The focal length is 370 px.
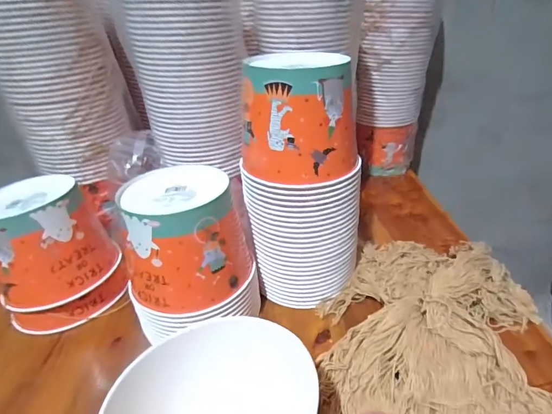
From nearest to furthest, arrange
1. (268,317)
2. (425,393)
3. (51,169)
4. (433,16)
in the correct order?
1. (425,393)
2. (268,317)
3. (51,169)
4. (433,16)

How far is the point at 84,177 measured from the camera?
0.643 metres

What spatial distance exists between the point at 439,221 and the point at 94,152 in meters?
0.644

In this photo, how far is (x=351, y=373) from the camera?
0.417 metres

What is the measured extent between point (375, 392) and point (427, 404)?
0.052 metres

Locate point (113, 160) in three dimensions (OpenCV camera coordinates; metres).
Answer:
(-0.257, -0.074, 0.605)

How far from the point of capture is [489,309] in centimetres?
47.6

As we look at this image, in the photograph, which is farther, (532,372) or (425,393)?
(532,372)

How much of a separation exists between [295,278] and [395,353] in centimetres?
18.0

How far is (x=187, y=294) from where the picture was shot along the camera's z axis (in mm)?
443

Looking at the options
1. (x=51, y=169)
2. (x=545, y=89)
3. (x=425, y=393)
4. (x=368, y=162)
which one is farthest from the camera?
(x=545, y=89)

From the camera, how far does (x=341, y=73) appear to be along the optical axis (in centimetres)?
41.0

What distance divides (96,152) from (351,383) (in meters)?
0.545

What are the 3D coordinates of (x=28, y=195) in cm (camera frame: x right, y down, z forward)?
(-35.5, -1.6, 55.9)

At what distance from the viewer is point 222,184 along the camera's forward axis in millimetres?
461

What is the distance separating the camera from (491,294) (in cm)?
48.5

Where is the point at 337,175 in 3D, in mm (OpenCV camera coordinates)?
(77, -39, 447)

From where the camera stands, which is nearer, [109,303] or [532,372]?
[532,372]

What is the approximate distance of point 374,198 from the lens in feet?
2.540

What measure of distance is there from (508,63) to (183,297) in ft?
3.476

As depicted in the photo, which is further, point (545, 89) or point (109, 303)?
point (545, 89)

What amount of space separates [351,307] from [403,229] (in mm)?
230

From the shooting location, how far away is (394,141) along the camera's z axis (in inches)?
33.86
